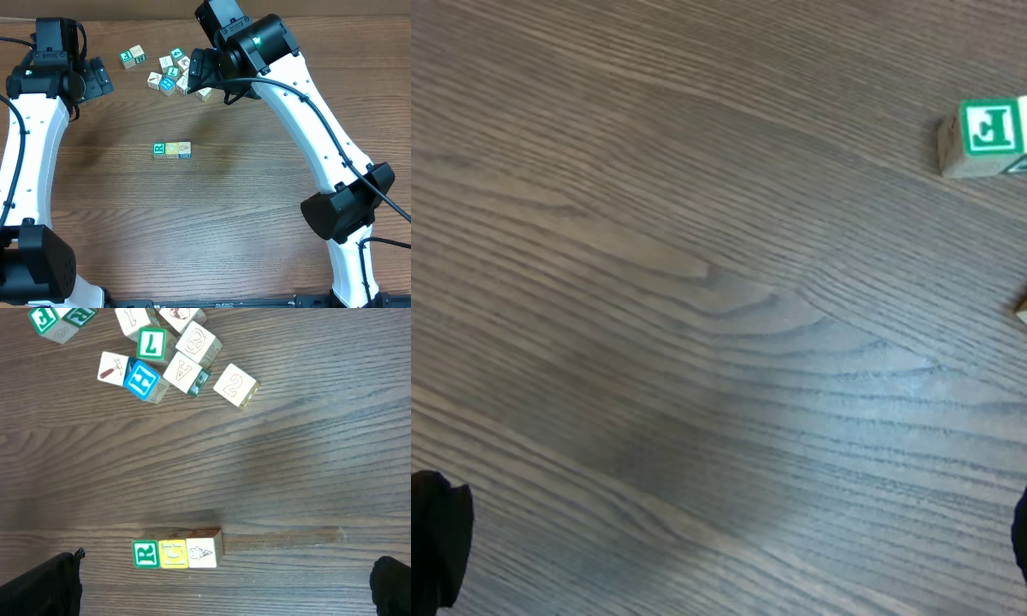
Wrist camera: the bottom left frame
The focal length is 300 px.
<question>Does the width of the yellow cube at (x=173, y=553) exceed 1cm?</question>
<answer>yes</answer>
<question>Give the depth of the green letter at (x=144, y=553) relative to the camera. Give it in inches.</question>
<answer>Depth: 12.4in.</answer>
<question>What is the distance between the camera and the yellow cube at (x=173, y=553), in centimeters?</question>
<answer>Depth: 30.8cm.</answer>
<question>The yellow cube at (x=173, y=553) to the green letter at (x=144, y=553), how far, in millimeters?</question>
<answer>Roughly 32mm in a straight line.</answer>
